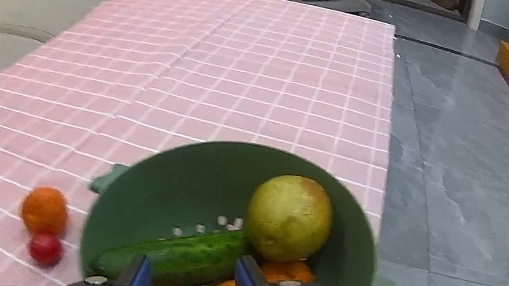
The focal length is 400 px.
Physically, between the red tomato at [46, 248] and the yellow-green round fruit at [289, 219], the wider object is the yellow-green round fruit.
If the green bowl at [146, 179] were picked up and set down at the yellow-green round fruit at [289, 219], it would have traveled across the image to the right.
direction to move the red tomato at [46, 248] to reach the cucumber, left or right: right
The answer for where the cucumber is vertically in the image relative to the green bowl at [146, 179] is down.
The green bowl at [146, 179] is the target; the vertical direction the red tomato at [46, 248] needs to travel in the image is up.
